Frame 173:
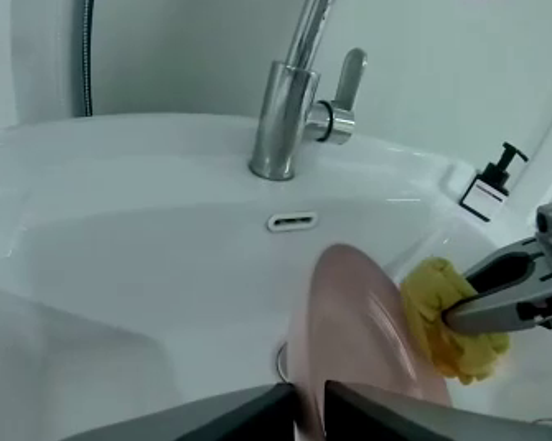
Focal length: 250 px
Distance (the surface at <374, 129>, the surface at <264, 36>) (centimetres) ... 26.8
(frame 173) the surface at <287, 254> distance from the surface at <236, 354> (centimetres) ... 11.7
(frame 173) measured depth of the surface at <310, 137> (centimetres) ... 25.1
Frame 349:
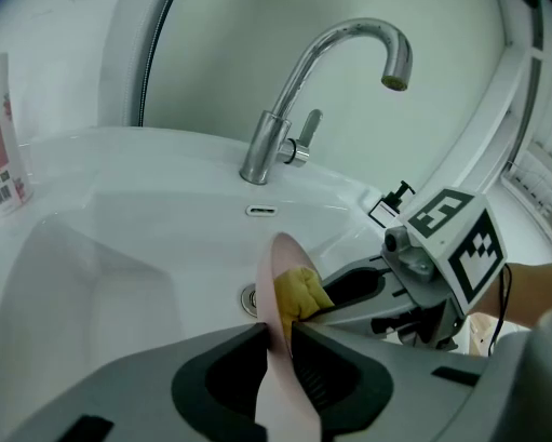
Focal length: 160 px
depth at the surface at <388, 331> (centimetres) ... 10.1
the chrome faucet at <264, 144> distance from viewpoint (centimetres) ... 22.8
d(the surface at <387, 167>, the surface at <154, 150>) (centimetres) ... 82.0
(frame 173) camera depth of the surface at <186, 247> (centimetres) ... 20.6
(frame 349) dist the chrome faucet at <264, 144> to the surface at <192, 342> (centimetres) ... 23.8
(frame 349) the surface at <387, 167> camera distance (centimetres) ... 64.7
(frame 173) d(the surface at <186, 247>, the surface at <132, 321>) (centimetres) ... 9.3
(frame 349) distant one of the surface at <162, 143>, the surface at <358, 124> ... surface at <358, 124>
